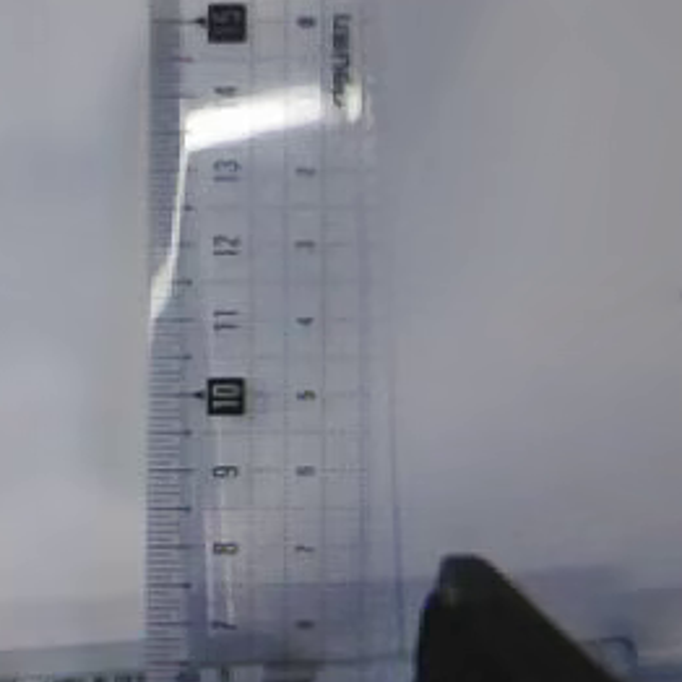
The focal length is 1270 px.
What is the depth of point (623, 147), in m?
0.175
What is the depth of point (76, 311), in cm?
17.4
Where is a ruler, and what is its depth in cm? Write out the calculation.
Position in the image: (274, 602)
Opposite edges: (146, 492), (390, 495)
Size in pixels = sqrt((390 - 146)^2 + (495 - 492)^2) = 244 px
Physical size ≈ 3.4 cm
Distance from the camera = focal length * physical size / size in pixels = 1270 * 3.4 / 244 = 17.7 cm
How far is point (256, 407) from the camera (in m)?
0.173
